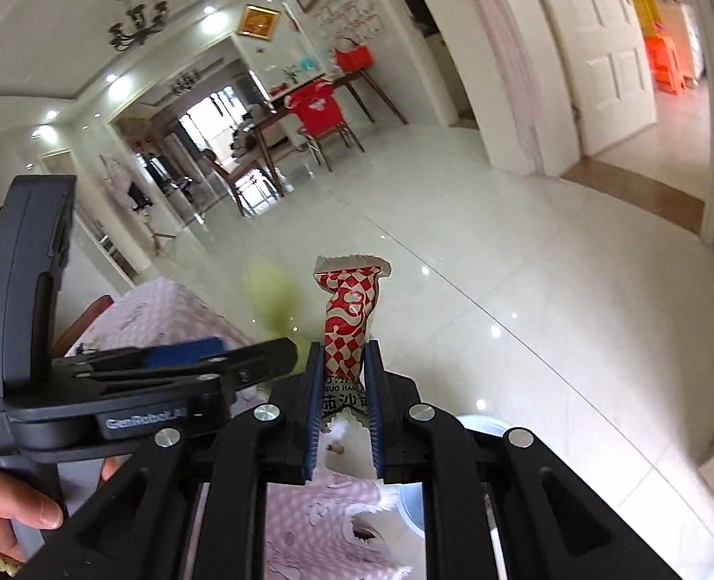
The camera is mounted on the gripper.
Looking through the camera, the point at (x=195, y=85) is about three hundred seventy-two centimetres away.
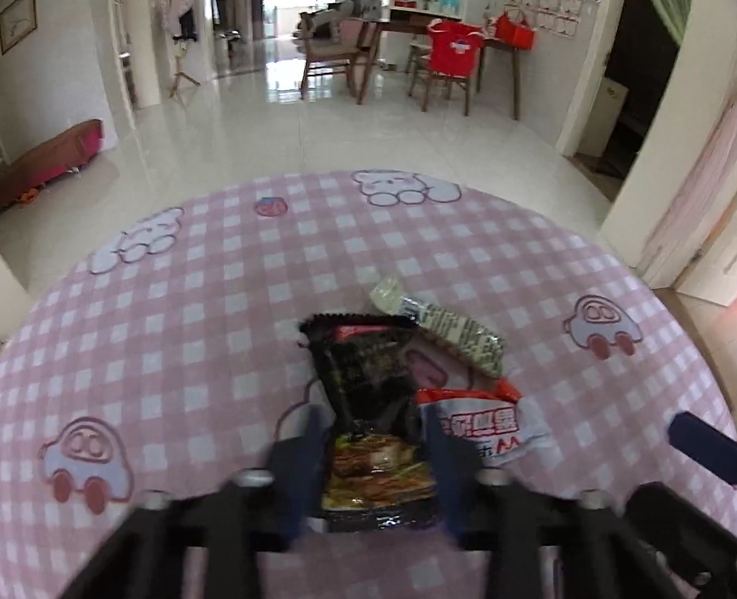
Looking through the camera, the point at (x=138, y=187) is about one hundred fifty-four centimetres away.
